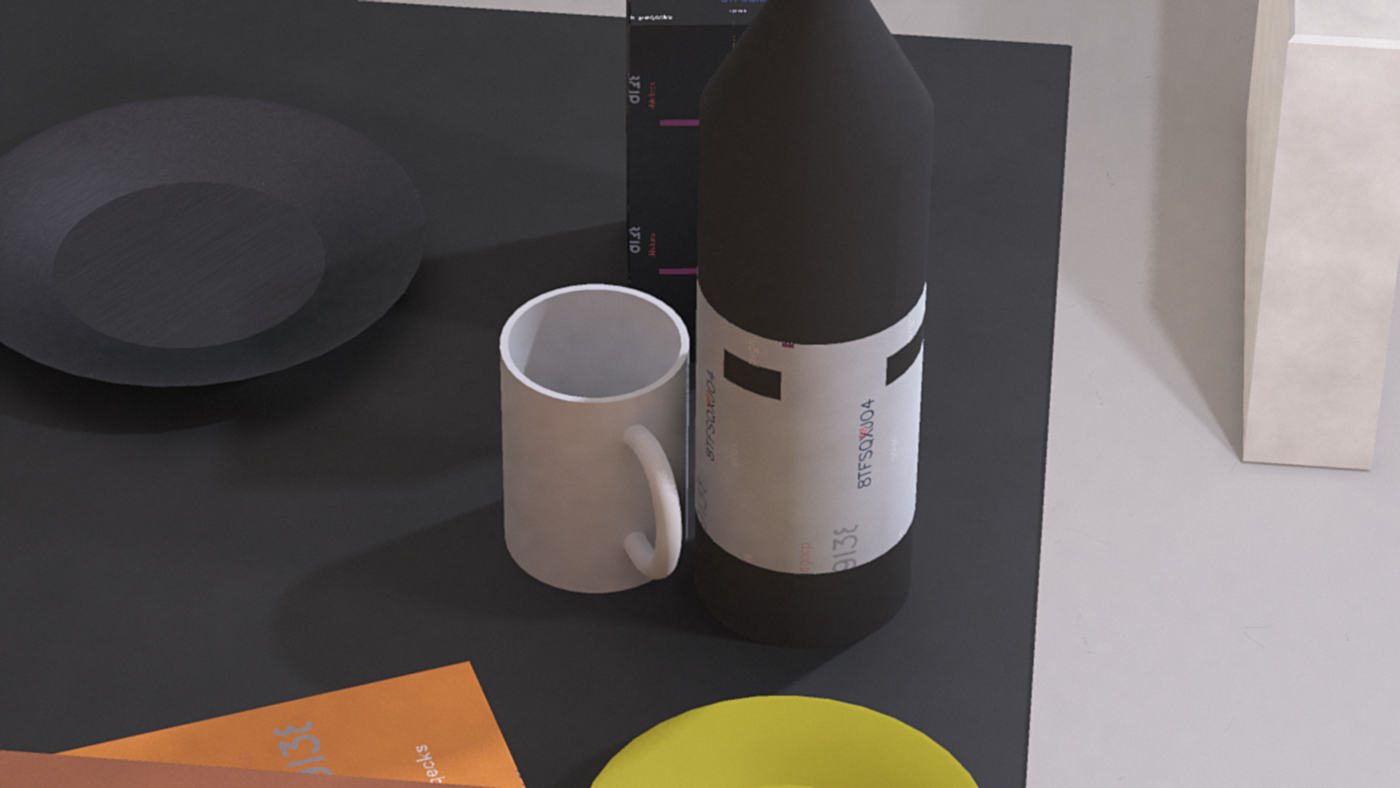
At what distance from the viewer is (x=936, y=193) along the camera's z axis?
2065mm

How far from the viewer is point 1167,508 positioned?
10.500 feet

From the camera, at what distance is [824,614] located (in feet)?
5.973

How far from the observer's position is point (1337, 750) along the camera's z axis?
3014mm

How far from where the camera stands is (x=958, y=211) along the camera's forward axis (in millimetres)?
2055

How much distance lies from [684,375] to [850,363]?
3.91 inches

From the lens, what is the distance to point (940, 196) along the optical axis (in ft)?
6.771

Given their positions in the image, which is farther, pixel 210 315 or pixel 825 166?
pixel 210 315

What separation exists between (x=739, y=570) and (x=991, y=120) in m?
0.371

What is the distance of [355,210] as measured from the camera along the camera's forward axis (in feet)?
6.674

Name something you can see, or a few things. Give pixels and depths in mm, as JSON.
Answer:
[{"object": "mug", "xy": [595, 437], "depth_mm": 1804}]

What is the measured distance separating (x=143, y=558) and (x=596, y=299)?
0.213 meters

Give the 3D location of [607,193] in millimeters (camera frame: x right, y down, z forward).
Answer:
(-41, -90, 2063)

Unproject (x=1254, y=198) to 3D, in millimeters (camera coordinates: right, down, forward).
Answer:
(402, -142, 3332)

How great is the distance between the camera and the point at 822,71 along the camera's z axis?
1.676 meters

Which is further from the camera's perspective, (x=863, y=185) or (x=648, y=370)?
(x=648, y=370)

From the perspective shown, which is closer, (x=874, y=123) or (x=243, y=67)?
(x=874, y=123)

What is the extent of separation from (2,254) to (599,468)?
33.9cm
